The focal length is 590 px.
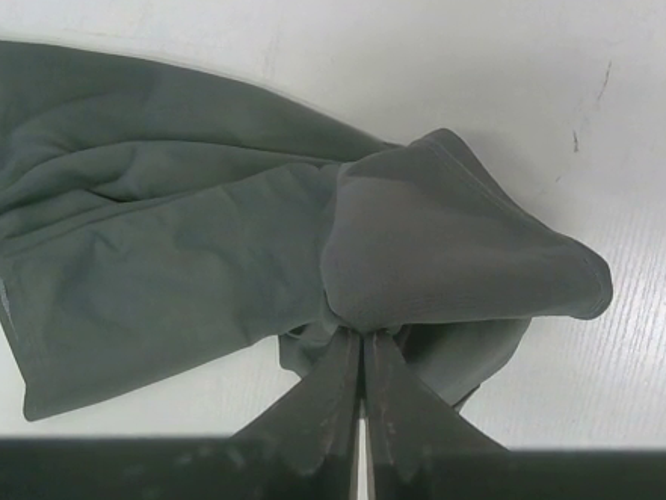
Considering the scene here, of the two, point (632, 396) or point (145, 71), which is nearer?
point (632, 396)

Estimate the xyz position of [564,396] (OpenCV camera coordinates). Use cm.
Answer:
(14.8, 9.4, 36.5)

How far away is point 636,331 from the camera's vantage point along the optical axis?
1.148ft

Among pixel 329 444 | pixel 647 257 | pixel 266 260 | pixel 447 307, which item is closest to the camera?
pixel 329 444

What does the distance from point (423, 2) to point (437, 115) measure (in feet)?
0.246

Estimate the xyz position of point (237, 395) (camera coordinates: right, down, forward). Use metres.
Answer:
(-0.072, 0.111, 0.448)

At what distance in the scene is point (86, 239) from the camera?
1.520 ft

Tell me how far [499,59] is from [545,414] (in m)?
0.230

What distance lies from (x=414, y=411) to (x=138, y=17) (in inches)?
18.21

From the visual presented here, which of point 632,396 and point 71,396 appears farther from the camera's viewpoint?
point 71,396

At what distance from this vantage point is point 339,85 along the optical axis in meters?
0.413

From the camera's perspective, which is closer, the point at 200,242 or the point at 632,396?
the point at 632,396

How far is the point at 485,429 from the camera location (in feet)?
1.257

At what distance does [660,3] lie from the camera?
1.122 feet

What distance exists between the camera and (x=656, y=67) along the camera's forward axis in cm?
34.3

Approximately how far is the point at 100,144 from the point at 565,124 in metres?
0.342

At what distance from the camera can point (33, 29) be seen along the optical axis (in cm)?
50.8

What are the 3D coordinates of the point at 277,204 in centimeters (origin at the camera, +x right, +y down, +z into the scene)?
(-3.7, -3.0, 40.3)

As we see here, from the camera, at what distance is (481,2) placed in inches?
14.89

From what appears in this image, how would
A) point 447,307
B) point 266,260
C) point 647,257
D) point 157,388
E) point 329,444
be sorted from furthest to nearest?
point 157,388, point 266,260, point 647,257, point 447,307, point 329,444

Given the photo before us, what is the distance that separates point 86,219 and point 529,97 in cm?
33.6

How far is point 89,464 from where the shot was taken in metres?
0.034

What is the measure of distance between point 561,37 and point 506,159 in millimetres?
81
